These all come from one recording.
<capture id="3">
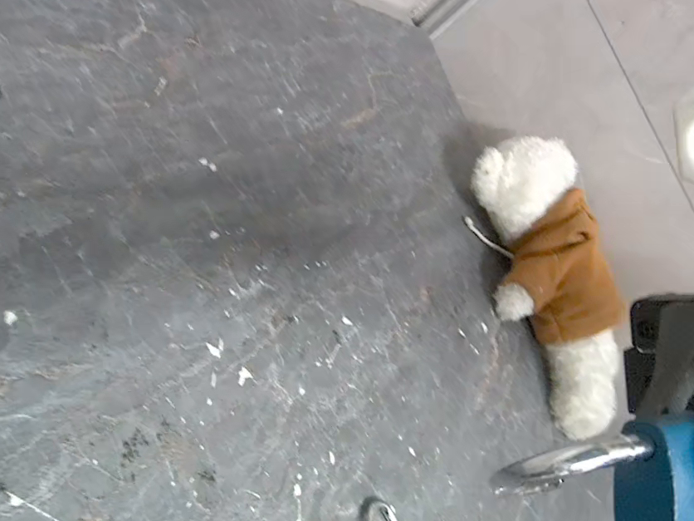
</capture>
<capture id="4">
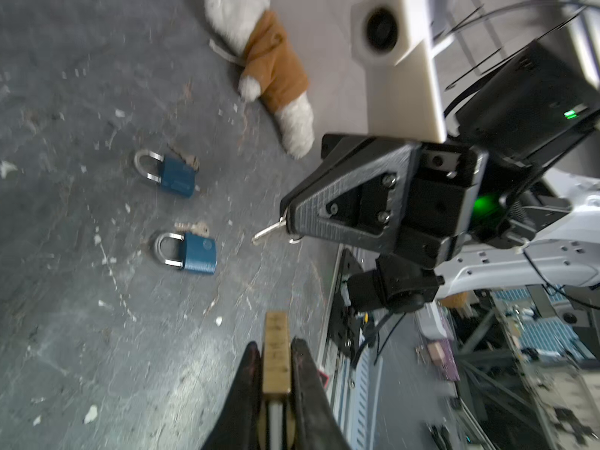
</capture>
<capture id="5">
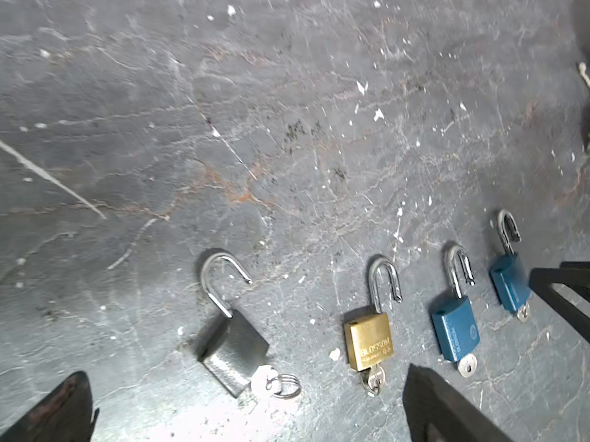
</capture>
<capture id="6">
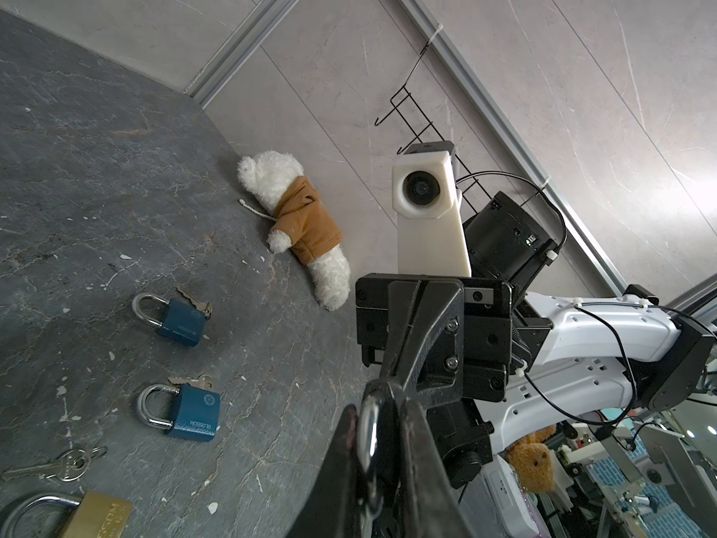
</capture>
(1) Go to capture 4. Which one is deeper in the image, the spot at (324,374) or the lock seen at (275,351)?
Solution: the spot at (324,374)
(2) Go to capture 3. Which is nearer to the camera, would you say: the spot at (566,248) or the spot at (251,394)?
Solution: the spot at (251,394)
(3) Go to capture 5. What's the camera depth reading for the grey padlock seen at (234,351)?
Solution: 18.5 cm
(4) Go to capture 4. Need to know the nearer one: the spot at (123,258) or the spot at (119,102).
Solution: the spot at (123,258)
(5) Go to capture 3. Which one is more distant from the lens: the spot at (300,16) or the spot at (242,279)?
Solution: the spot at (300,16)
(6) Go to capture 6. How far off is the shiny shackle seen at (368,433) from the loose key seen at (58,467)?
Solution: 22.7 cm
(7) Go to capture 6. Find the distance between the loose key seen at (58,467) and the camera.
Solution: 19.8 cm
